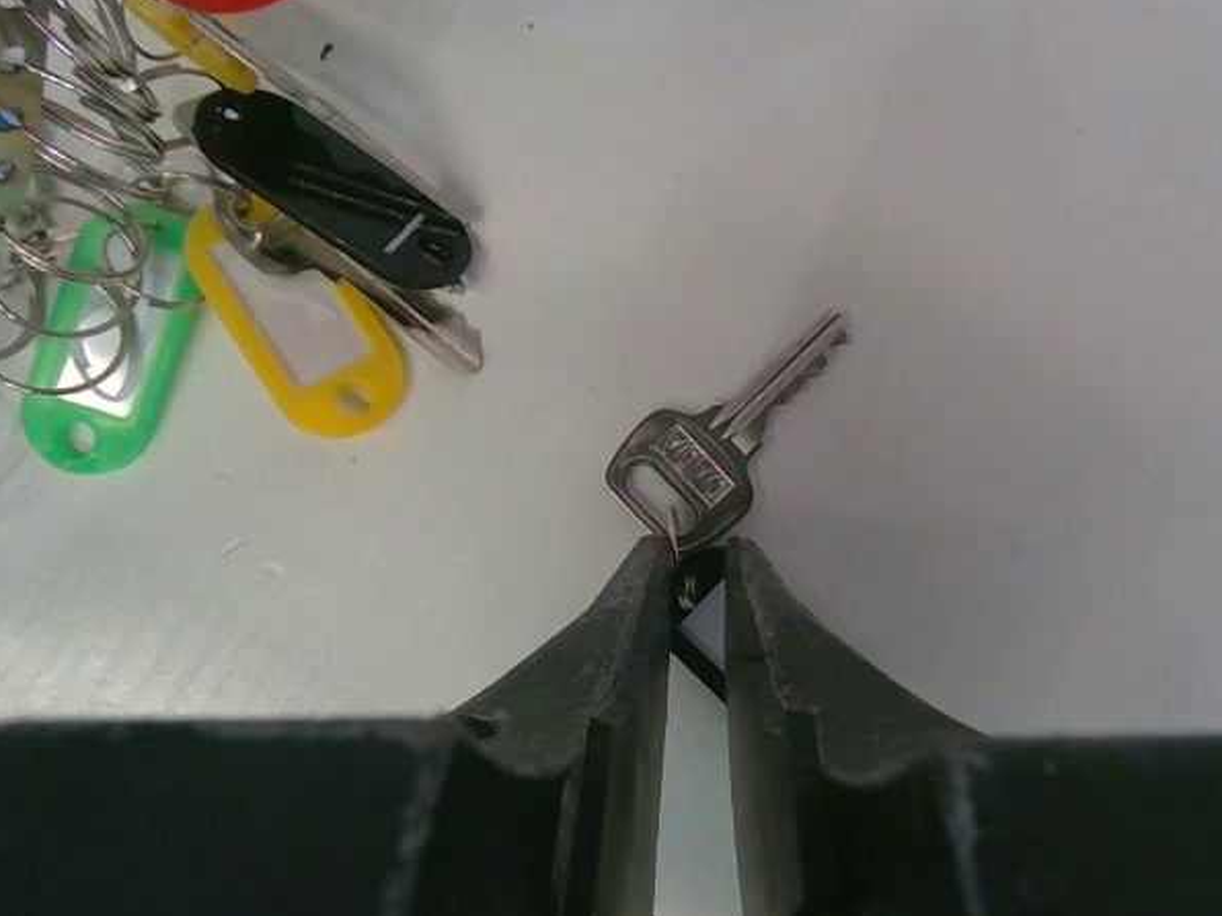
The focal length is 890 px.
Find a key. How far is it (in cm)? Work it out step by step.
Location: (695, 450)
Endpoints: (643, 523), (837, 311)
Span in pixels = √((837 − 643)² + (523 − 311)²) = 287 px
Real span ≈ 5.2 cm
Depth = focal length × real span / span in pixels = 890 × 5.2 / 287 = 16.1 cm
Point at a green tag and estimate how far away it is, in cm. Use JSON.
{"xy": [91, 430], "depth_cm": 15.5}
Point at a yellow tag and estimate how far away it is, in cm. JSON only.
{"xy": [337, 405], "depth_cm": 15.4}
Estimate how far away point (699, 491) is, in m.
0.157
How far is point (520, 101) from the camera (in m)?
0.164
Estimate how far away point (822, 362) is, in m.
0.162
